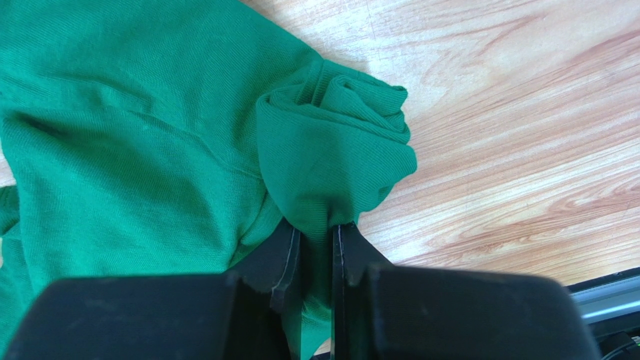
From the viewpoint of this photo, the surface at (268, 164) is 5.3 in away.
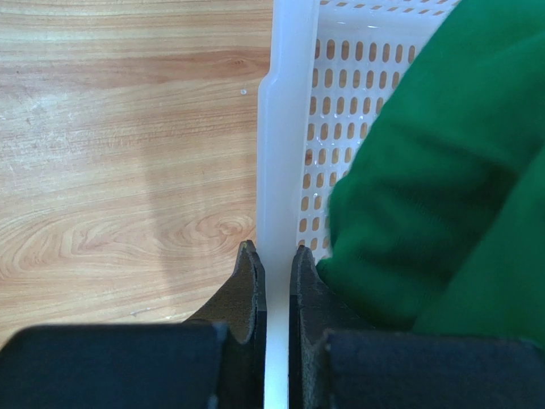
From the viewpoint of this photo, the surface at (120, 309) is 9.4 in away.
